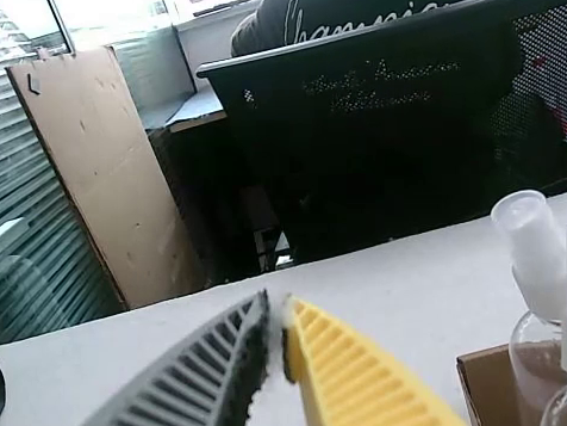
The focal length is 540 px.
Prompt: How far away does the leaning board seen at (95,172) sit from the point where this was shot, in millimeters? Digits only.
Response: 1116

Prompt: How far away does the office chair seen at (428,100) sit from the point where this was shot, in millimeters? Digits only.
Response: 552

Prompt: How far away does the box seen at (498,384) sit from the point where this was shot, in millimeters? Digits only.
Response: 256

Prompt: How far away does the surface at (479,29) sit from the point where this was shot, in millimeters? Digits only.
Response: 488

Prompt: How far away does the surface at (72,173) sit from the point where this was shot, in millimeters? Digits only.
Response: 1031

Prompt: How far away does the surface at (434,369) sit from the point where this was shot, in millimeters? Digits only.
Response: 334

